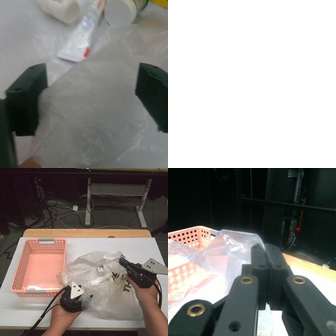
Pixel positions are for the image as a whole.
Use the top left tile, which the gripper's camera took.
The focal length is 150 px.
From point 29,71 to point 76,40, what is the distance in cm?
10.4

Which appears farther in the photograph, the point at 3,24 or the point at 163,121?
the point at 3,24

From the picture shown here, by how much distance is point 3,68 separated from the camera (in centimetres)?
16.6

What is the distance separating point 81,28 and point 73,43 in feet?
0.089

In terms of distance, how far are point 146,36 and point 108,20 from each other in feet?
0.185

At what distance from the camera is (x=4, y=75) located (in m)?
0.162

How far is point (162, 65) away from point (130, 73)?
0.135 feet

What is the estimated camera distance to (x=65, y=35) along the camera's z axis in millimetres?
191

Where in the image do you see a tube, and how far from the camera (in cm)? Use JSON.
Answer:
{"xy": [82, 33], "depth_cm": 19.2}

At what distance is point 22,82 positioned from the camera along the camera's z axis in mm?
82

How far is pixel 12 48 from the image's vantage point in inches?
7.15

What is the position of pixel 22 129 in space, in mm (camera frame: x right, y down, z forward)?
(-33, 24, 80)

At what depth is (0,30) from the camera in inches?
7.82

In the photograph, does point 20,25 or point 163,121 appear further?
point 20,25

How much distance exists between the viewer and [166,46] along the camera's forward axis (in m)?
0.180

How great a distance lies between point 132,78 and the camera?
155 millimetres

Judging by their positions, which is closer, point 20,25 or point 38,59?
point 38,59

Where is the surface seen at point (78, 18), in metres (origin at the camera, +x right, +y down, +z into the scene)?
(-0.008, -0.089, 0.206)
